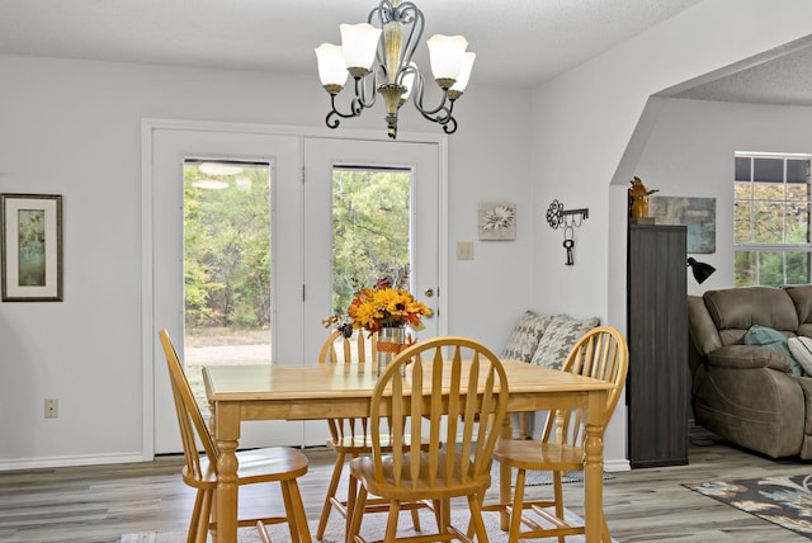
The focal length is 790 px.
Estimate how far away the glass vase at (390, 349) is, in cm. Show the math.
Edges: (382, 327), (382, 372)
Actual size: about 16.8 cm
Apparent size = 372 - 327 = 45 px
Distance from the camera = focal length * actual size / apparent size = 790 * 16.8 / 45 = 294.9 cm
